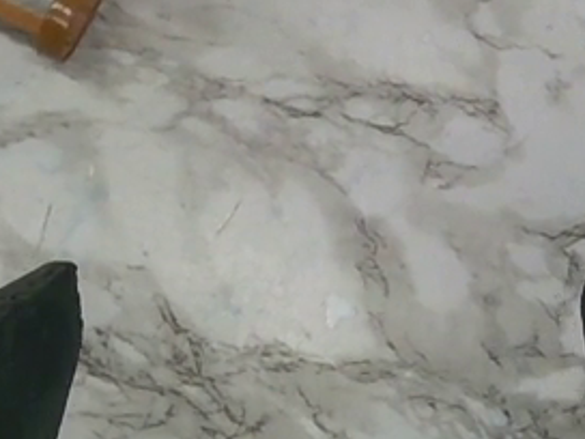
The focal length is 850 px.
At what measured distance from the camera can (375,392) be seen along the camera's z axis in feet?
1.36

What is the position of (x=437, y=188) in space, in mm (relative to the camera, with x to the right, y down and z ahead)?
(75, -16, 431)

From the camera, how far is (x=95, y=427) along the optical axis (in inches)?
15.41

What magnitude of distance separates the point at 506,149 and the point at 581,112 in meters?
0.05

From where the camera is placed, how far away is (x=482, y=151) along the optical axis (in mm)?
438

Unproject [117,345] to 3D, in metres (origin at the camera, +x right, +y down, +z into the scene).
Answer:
(-0.078, 0.056, 0.396)

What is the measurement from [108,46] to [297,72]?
0.09m

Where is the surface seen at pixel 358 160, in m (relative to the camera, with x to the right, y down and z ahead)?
(0.034, -0.030, 0.424)

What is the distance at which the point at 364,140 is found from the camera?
426mm

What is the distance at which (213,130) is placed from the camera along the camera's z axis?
1.352 feet

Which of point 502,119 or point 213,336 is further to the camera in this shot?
point 502,119

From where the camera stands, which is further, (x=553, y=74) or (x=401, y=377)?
(x=553, y=74)

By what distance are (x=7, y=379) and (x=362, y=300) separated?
1.005ft

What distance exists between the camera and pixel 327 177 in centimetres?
42.1

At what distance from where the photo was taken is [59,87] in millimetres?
401

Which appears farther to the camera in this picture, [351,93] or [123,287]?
[351,93]

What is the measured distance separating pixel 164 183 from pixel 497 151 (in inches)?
6.79

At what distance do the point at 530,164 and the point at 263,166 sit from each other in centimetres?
14.3

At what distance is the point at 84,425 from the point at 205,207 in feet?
0.36

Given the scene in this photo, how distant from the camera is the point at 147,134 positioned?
40.6 cm

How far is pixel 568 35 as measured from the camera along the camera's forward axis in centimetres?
45.3
